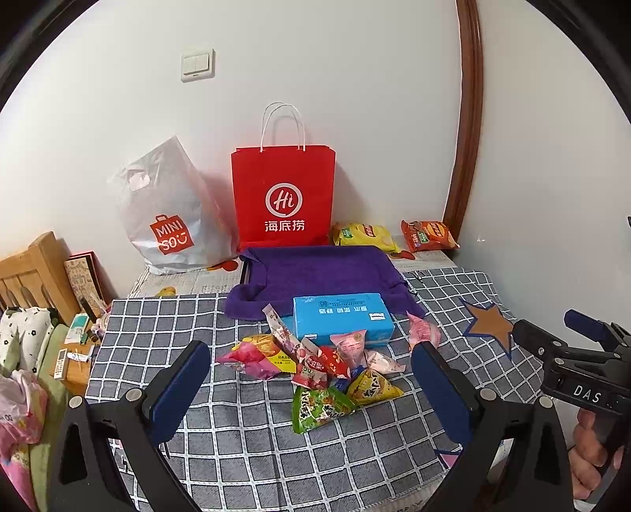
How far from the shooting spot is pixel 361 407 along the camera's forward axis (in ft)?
0.950

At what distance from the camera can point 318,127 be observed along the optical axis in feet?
1.773

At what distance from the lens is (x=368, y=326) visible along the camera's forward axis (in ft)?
1.179

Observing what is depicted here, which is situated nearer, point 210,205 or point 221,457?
point 221,457

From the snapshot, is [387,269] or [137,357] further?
[387,269]

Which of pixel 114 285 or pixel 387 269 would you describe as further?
pixel 114 285

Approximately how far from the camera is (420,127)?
568 mm

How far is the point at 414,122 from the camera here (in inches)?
21.91

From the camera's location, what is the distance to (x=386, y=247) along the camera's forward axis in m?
0.642

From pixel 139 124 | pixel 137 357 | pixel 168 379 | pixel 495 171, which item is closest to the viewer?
pixel 168 379

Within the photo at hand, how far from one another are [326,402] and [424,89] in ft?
2.587

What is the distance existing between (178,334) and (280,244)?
1.061 feet

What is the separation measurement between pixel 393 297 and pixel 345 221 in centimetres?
33.8

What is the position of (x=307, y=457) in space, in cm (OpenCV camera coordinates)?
(-0.4, 22.8, 23.7)

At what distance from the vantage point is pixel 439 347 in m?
0.386

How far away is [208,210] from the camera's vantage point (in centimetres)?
49.9

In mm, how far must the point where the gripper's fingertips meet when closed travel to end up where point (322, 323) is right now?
235

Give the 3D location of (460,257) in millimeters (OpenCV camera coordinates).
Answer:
(532, -58, 743)

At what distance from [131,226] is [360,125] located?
0.629 m

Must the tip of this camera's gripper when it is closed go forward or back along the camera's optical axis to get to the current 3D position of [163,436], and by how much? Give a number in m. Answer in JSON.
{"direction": "back", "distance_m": 0.074}

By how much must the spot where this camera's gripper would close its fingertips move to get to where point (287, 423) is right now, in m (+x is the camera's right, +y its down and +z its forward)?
(-0.030, 0.161, 0.143)

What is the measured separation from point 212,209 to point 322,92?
399 millimetres

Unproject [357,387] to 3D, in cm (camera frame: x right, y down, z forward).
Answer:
(6.1, 14.8, 28.6)

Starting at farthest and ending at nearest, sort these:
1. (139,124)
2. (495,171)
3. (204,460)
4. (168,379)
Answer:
(495,171) > (139,124) > (204,460) > (168,379)

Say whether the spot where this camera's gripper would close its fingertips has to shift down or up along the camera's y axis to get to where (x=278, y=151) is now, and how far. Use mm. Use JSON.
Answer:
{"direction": "up", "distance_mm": 296}

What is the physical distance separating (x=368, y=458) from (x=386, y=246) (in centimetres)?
53.0

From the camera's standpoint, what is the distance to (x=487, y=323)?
16.50 inches
